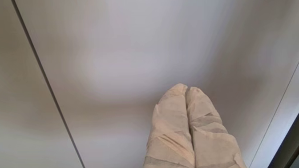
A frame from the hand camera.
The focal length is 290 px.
| point (34, 30) vs point (4, 115) farther | Point (4, 115). |
| the cabinet at (8, 59) depth (from camera) | 0.395 m. |
| more distant: point (47, 116) or point (144, 9) | Point (47, 116). |
| Euclidean point (121, 72)–the cabinet at (8, 59) | 0.156 m. |
